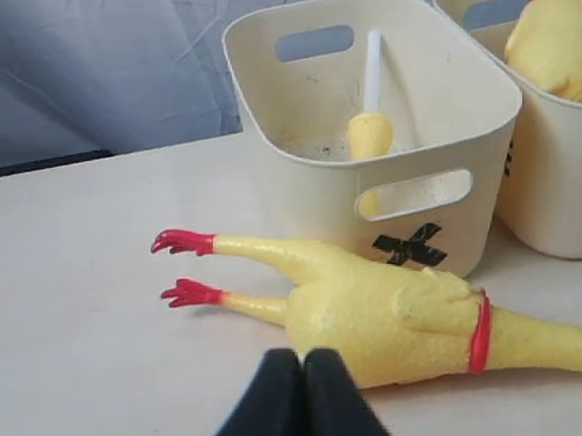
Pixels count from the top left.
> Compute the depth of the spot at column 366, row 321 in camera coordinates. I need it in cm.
Estimated at 39.7 cm.
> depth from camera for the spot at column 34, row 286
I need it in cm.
54.7 cm, roughly.
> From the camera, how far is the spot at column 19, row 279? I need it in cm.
Its depth is about 55.3 cm.
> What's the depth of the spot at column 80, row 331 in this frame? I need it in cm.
Depth: 50.6 cm.
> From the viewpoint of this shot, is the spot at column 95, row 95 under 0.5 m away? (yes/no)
No.
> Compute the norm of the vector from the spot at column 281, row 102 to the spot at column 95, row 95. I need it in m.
They're about 0.325 m apart.
